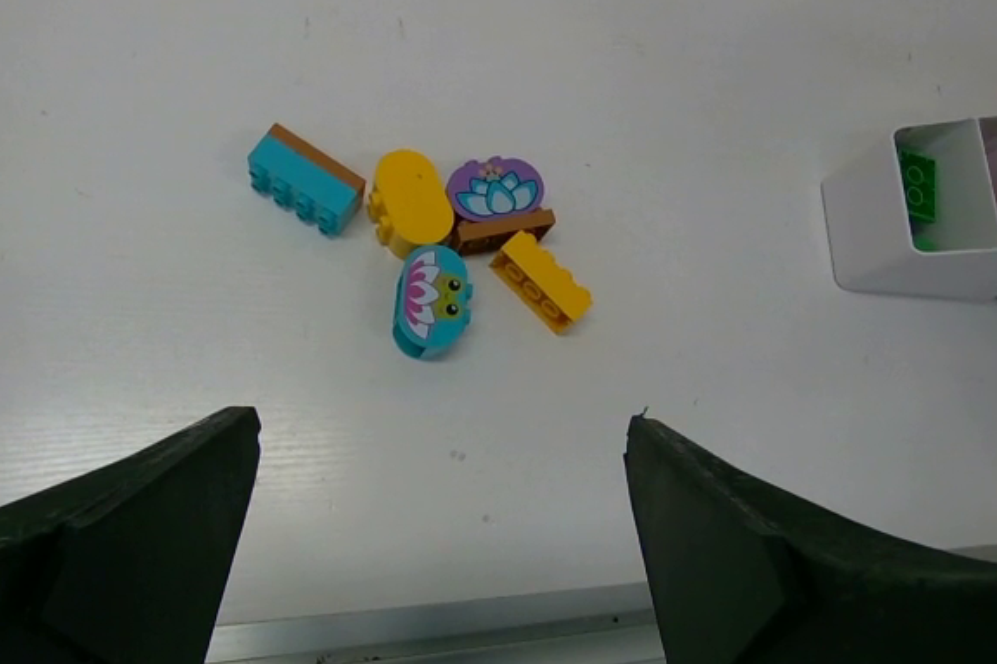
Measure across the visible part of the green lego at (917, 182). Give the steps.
Physical span ≈ 4.7 cm
Edges: (917, 153), (917, 220)
Span in pixels = 220 − 153 = 67 px
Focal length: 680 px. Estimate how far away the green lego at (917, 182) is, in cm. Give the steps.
Distance = focal length × physical span ÷ span in pixels = 680 × 4.7 ÷ 67 = 47.7 cm
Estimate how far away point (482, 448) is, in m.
0.409
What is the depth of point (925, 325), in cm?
50.6
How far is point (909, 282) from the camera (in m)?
0.478
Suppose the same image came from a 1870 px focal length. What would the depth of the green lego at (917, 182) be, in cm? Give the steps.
Distance = focal length × physical span ÷ span in pixels = 1870 × 4.7 ÷ 67 = 131.2 cm
